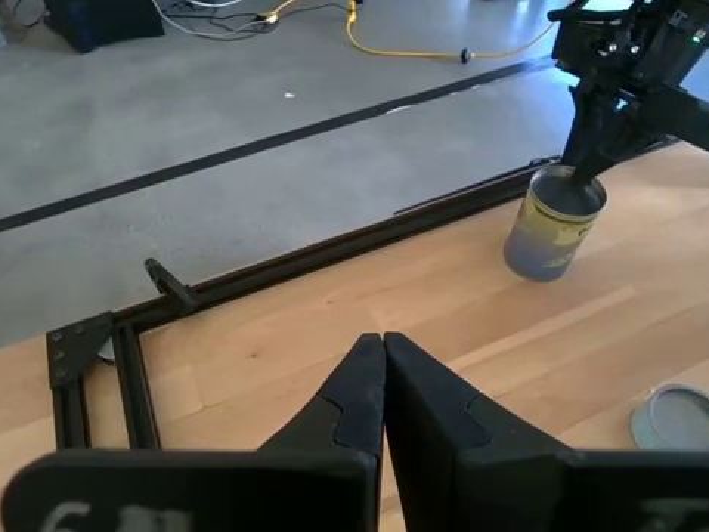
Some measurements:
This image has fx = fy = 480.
[request] How far does the surface at (84, 157) lie from the point of view of this shot? (Unit: cm)
[reply] roughly 190 cm
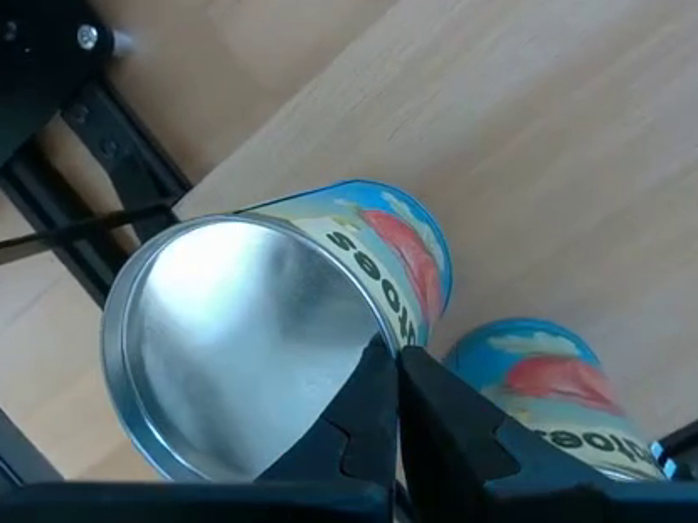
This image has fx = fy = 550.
[request] How far does the surface at (384, 89) lie from the point of view of this shot? (Unit: cm)
[reply] roughly 20 cm
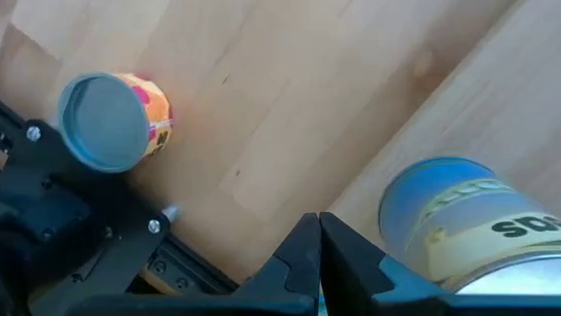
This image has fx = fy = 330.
[request] How far does the surface at (75, 148) lie from the point of view of this shot? (Unit: cm)
[reply] roughly 22 cm
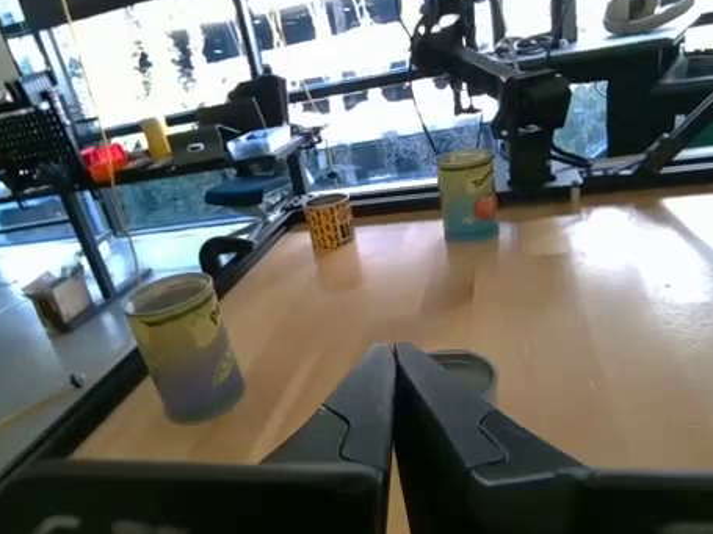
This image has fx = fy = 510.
[request] How far does the surface at (611, 149) lie from the point of view of this shot? (Unit: cm)
[reply] roughly 111 cm
